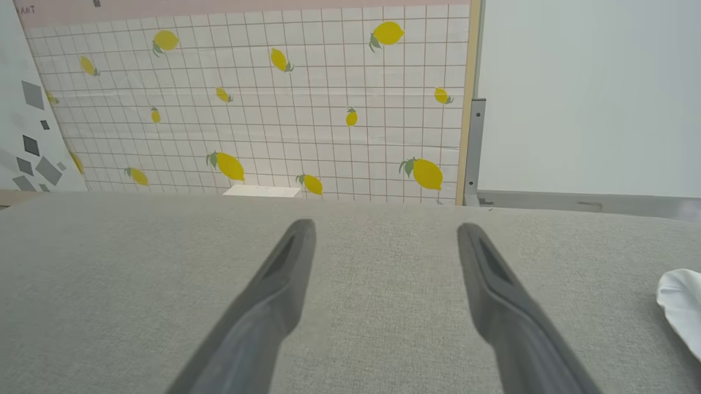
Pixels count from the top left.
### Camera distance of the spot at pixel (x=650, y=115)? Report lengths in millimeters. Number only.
870

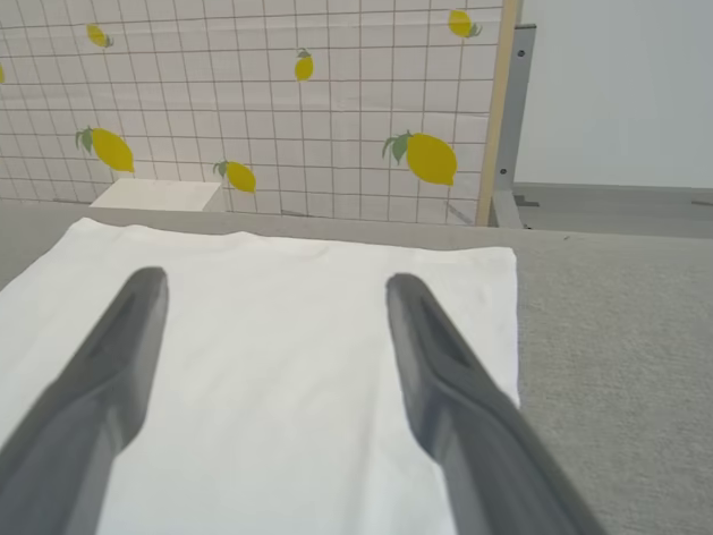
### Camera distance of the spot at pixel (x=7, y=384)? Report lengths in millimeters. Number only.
295

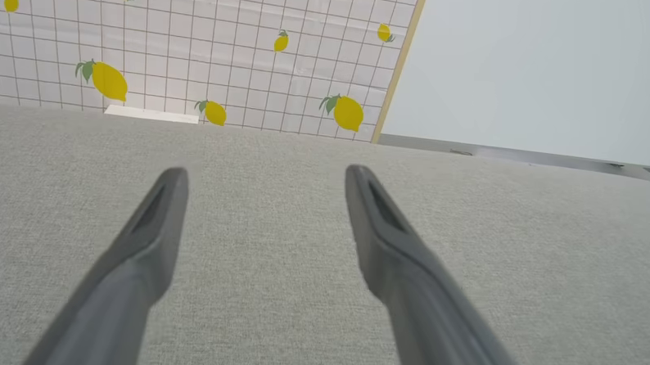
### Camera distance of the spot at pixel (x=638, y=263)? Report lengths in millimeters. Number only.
412

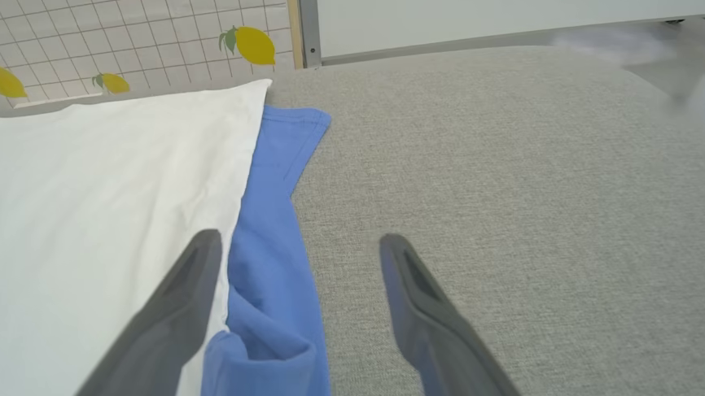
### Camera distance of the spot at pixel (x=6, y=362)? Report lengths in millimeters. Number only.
176

